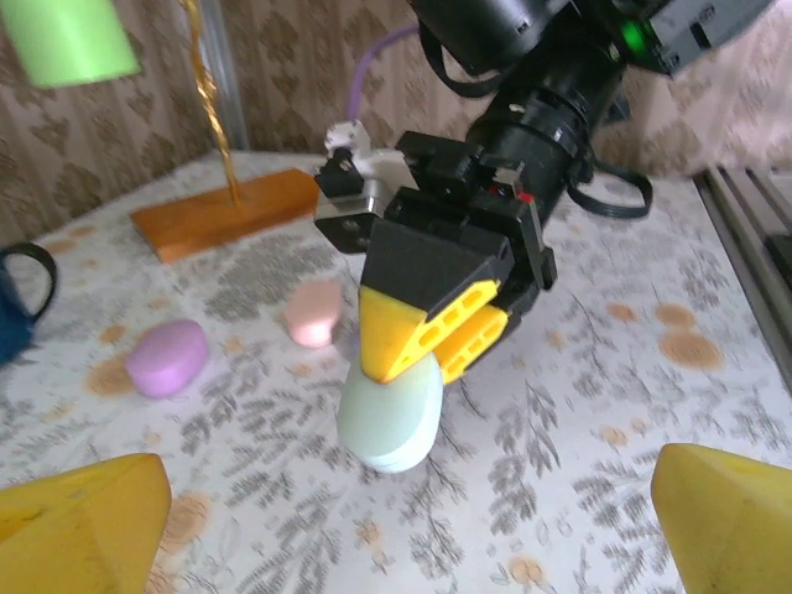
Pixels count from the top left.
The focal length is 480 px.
Question: Would it be false to say the pink pebble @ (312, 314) is to the left of the mug from the camera's view?
Answer: yes

Question: Say someone nudges the mug straight away from the middle of the picture. Would it slide right or left?
Answer: left

